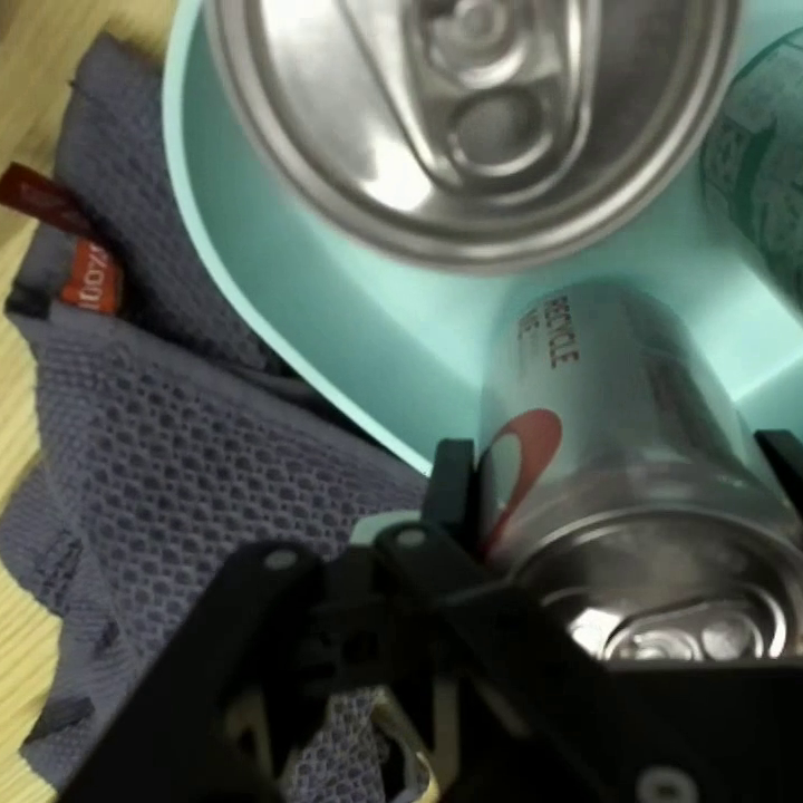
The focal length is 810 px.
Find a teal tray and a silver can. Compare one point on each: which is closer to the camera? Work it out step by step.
Teal tray: pixel (379, 325), depth ~ 21.3 cm
Silver can: pixel (479, 126), depth ~ 8.9 cm
Comparison: 8.9 < 21.3
Closer: silver can
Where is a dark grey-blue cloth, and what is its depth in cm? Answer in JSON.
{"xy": [201, 461], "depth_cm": 20.3}
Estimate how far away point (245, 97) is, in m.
0.088
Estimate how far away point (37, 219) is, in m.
0.186
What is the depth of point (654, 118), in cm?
8.9
